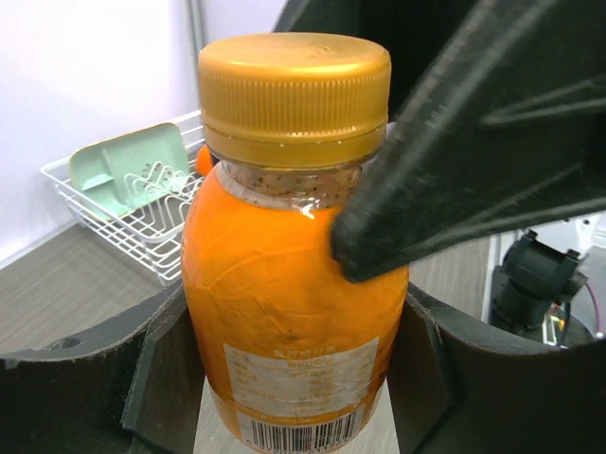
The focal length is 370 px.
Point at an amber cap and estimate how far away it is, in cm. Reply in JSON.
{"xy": [294, 99], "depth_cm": 6.8}
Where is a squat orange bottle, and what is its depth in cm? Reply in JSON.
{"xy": [295, 340], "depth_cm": 8.6}
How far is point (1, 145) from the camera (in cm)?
57.0
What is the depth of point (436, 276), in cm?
61.3
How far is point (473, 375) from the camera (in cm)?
6.5
